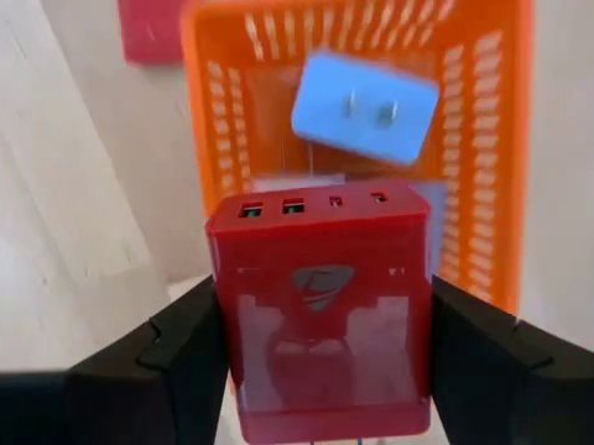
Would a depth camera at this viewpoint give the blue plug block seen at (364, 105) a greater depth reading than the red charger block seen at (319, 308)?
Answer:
yes
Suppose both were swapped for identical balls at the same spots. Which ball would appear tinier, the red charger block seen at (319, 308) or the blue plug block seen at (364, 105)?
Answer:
the blue plug block
